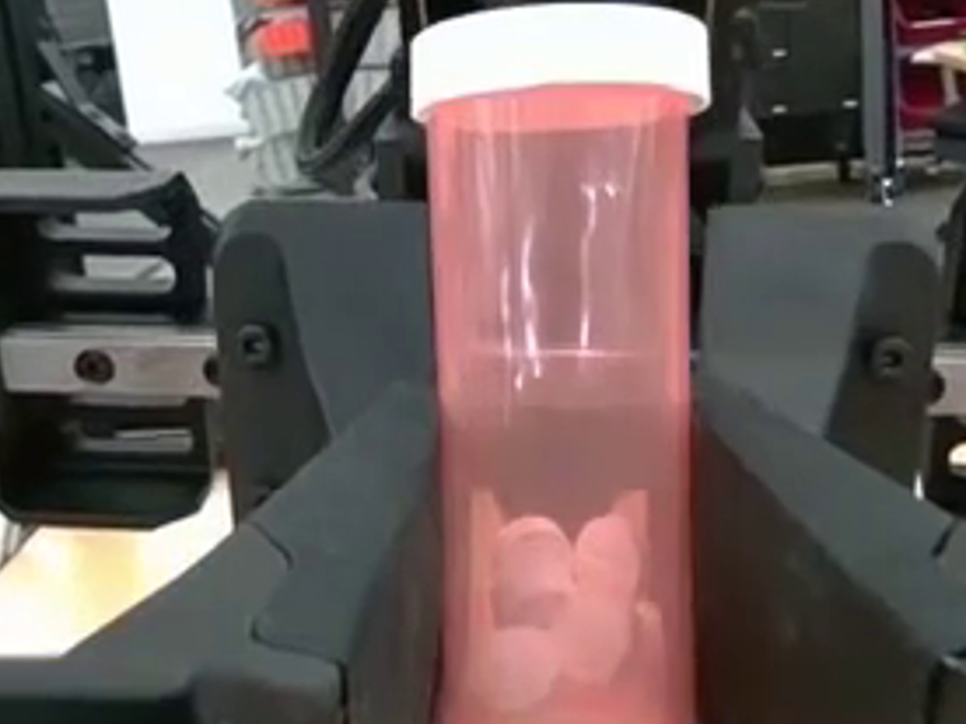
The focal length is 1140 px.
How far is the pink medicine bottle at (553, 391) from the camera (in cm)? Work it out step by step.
Physical span ≈ 2.1 cm
Edges: (439, 391), (687, 391)
Apparent span = 687 - 439 = 248 px
Depth = focal length · physical span / apparent span = 1140 · 2.1 / 248 = 9.7 cm
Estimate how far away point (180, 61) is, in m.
5.405
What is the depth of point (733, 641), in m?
0.087
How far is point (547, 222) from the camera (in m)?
0.094
